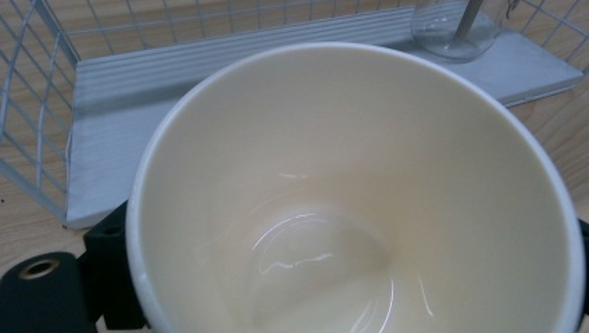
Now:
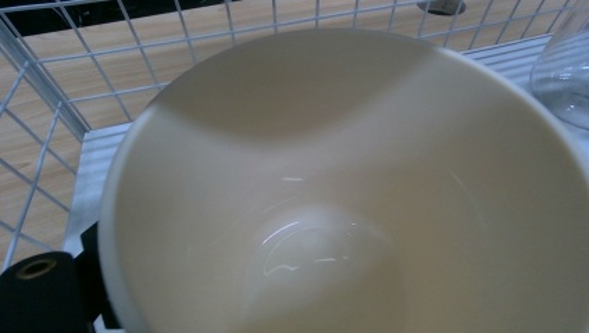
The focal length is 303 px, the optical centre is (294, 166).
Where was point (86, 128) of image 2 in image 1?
[77, 58]
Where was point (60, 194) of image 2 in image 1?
[58, 107]
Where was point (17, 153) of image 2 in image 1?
[16, 80]
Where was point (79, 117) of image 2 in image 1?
[72, 49]
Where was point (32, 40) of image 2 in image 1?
out of view
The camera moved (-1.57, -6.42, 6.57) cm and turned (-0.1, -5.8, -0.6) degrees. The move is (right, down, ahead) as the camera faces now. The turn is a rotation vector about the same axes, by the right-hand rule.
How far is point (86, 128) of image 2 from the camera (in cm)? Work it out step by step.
Match in image 1: (77, 58)
Lens distortion: small
With the camera's turn undone = (77, 58) rotated by (0.1, 5.8, 0.6) degrees = (121, 62)
Parallax in y = 62 - 128 = -66 px
Pixels from centre = 62 - 166 = -104 px
Depth = (focal length × move down - pixels from centre × move ahead) / parallax = (303 × (-6.42) - (-104) × 6.57) / (-66) = (-1945.26 - (-683.28)) / (-66) = -1261.98 / (-66) = 19.1 cm
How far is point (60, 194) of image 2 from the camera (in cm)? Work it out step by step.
Match in image 1: (58, 107)
Lens distortion: small
With the camera's turn undone = (58, 107) rotated by (0.1, 5.8, 0.6) degrees = (104, 108)
Parallax in y = 108 - 194 = -86 px
Pixels from centre = 108 - 166 = -58 px
Depth = (focal length × move down - pixels from centre × move ahead) / parallax = (303 × (-6.42) - (-58) × 6.57) / (-86) = (-1945.26 - (-381.06)) / (-86) = -1564.2 / (-86) = 18.2 cm
